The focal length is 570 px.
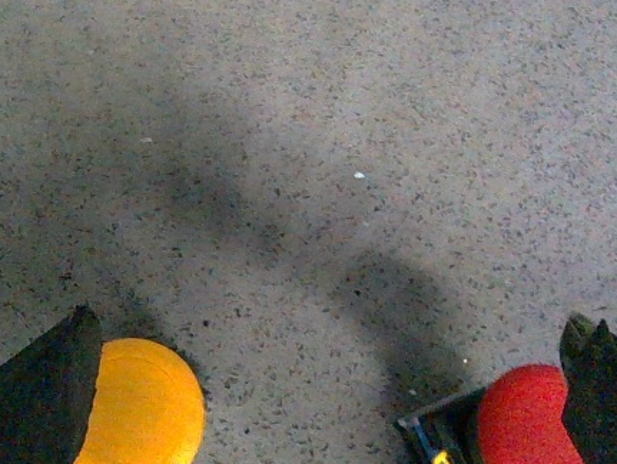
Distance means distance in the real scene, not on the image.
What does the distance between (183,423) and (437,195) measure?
6.43 inches

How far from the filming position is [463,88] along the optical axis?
0.29 meters

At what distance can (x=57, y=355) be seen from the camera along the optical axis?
8.3 cm

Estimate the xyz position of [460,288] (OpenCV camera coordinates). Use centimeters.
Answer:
(6.3, 2.4, 24.5)

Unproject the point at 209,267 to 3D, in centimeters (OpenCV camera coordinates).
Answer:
(-4.1, 1.4, 23.3)

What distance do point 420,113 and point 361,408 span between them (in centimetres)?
14.3

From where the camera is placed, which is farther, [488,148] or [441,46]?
[441,46]

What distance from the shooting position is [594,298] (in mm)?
252

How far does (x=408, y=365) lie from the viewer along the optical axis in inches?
8.98

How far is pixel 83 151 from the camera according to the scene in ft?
0.81

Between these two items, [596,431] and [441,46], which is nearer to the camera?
[596,431]

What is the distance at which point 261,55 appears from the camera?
0.929 feet

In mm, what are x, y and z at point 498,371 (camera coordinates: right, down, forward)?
(75, 55, 232)

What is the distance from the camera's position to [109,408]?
13.9 cm

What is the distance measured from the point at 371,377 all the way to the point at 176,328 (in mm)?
78

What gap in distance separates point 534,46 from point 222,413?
248 millimetres

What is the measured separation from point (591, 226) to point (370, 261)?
0.11 m

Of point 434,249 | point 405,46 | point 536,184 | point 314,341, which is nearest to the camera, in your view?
point 314,341

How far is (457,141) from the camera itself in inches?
10.91

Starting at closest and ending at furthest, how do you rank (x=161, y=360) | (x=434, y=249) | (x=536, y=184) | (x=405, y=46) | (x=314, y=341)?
(x=161, y=360)
(x=314, y=341)
(x=434, y=249)
(x=536, y=184)
(x=405, y=46)

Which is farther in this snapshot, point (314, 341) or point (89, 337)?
point (314, 341)

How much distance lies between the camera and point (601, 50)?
1.041 ft

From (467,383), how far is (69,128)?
202 millimetres
